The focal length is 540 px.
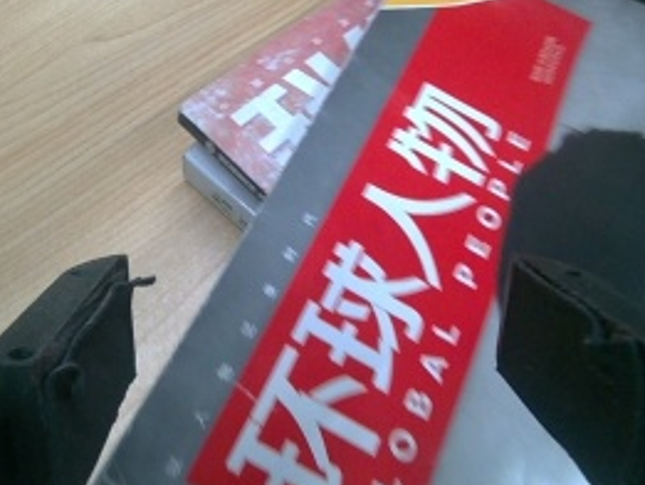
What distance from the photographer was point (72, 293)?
77 millimetres

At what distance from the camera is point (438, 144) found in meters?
0.16

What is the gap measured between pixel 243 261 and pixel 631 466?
87 mm

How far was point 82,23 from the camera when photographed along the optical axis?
0.20 m

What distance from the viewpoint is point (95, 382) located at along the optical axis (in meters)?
0.07

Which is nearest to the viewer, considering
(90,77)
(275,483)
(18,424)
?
(18,424)

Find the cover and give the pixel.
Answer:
(379, 332)

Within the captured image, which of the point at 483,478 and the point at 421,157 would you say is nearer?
the point at 483,478

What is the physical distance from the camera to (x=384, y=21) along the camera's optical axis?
17.7 centimetres

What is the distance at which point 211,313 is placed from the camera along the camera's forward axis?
0.405 ft

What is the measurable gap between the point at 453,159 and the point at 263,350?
0.261 feet

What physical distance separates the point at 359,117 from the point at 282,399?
0.274 ft

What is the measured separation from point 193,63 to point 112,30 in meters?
0.03

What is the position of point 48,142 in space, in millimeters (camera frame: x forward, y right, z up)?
(175, -94, 34)

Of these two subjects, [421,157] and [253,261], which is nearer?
[253,261]

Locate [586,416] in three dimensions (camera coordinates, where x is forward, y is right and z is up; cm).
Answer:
(7.8, 3.6, -2.4)

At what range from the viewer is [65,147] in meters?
0.18

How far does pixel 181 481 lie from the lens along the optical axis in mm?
108
